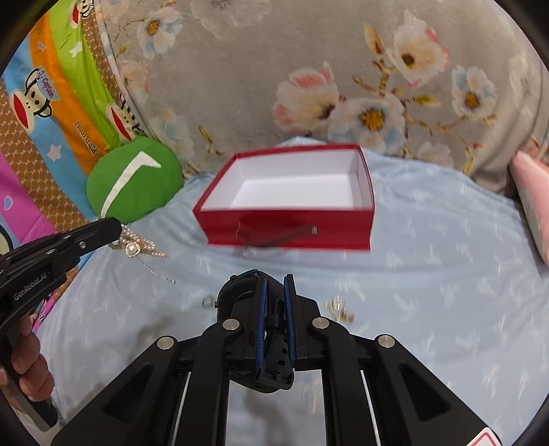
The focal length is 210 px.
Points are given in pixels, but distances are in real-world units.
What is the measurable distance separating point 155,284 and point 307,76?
0.565m

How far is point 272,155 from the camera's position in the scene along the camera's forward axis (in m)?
0.526

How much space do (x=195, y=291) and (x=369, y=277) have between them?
0.955 feet

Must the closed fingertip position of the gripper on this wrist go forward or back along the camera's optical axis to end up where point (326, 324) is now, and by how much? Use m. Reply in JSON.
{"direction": "back", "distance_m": 0.057}

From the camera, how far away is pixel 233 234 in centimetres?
40.2

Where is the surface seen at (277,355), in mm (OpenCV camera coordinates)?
(1, 65, 97)

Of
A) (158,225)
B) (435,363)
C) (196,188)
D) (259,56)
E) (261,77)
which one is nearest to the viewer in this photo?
(435,363)

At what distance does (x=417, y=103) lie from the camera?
372 millimetres

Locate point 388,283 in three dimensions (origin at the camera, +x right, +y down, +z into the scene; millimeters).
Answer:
(174, 83, 289)

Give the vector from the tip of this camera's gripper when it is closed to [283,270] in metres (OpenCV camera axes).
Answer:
(0.011, 0.029, 0.215)

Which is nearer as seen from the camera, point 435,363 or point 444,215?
point 435,363

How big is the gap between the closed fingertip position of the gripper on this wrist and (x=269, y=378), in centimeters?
5.7

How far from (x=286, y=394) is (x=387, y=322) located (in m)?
0.162

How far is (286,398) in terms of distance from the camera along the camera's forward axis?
0.626 feet

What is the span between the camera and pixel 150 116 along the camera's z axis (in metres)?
0.551

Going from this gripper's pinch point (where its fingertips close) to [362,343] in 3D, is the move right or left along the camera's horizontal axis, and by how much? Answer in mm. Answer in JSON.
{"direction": "right", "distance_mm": 31}

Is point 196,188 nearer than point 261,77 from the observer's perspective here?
No

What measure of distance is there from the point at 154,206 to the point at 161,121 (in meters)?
0.288

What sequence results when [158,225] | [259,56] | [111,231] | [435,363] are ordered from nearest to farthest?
[111,231]
[435,363]
[259,56]
[158,225]

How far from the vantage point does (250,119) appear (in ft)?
1.730

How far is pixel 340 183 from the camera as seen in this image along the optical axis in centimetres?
50.0

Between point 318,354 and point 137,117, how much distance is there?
2.730 feet

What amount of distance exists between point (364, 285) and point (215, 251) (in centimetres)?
27.7

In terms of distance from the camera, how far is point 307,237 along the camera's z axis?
0.363 meters

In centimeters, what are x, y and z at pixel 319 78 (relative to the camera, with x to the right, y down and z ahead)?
(10.1, -35.5, 39.8)

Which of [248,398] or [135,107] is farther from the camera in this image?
[135,107]

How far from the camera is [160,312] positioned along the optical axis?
31.2cm
